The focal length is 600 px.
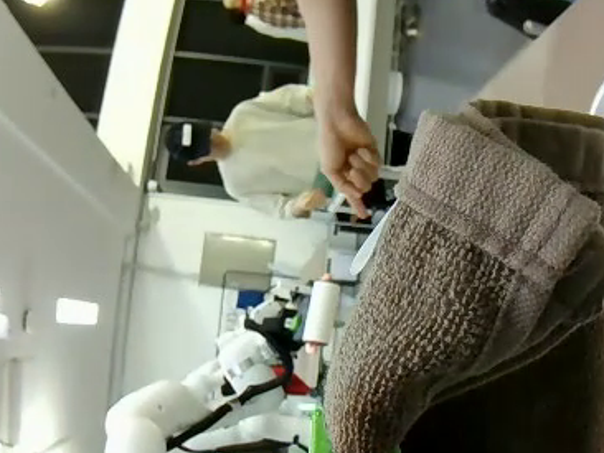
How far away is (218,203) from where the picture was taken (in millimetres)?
5910

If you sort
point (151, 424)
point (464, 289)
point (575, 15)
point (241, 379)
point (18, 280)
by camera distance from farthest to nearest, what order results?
point (18, 280), point (241, 379), point (151, 424), point (575, 15), point (464, 289)

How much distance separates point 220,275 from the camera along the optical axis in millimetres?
5825

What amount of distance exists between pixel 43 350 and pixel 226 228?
8.359ft

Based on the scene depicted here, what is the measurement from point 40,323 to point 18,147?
1.169 meters

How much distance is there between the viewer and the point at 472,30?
3.342 meters

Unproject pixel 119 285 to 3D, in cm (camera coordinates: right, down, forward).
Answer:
(-168.5, 53.2, 540.6)

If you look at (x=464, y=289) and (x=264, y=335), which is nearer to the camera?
(x=464, y=289)

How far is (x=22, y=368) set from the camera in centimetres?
332.7

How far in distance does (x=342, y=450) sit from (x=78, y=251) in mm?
4462

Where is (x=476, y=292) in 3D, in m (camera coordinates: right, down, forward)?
(0.031, 0.012, 0.105)

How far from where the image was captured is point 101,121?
5.520 m

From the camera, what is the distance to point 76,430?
428.3 cm

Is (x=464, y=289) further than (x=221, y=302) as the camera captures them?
No

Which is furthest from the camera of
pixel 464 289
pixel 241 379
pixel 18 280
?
pixel 18 280

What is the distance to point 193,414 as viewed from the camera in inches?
45.53

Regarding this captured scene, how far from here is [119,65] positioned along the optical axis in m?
5.577

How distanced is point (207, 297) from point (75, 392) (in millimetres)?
1826

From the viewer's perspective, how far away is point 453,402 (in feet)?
0.427

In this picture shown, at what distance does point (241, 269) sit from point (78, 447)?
2334mm

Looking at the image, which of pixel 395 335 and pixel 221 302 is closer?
pixel 395 335

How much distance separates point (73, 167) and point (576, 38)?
3976 millimetres

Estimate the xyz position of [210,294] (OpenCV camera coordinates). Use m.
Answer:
(-0.889, 0.648, 5.795)
